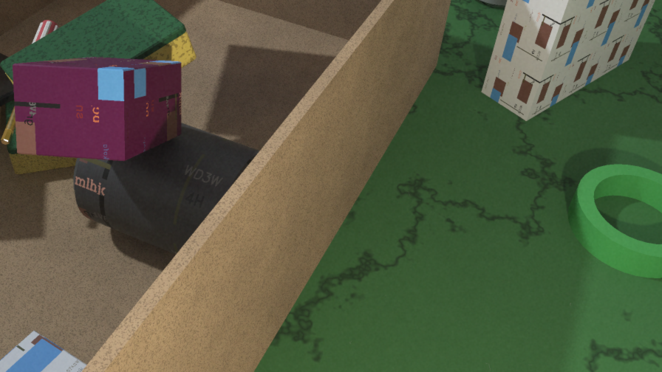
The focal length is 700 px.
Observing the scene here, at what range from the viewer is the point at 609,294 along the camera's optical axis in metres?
0.516

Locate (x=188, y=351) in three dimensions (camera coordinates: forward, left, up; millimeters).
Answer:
(323, 66, -76)

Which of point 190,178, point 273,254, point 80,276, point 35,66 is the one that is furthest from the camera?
point 80,276

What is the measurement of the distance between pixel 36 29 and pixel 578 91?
54.2cm

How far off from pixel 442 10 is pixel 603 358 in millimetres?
333

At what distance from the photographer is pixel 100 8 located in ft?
1.686

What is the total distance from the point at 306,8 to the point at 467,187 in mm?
270

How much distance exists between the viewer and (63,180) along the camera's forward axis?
0.551 m

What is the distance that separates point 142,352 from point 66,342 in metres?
0.199

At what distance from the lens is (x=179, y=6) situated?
0.751 meters

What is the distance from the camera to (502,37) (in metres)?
0.639

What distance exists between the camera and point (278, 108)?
637mm

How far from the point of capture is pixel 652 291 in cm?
52.2

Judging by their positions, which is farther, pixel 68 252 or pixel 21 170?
pixel 21 170

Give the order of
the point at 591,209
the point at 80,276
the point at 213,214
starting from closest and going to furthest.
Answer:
the point at 213,214 < the point at 80,276 < the point at 591,209

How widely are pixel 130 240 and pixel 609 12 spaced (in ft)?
1.530

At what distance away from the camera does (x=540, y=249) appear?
543 mm

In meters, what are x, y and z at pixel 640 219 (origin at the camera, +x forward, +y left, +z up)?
(0.576, -0.253, -0.028)

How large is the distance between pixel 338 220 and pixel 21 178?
0.817ft

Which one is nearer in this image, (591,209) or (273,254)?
(273,254)

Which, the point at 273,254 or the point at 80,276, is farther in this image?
the point at 80,276

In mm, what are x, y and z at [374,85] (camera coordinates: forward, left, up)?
(490, -30, 70)

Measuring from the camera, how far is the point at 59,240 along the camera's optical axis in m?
0.506
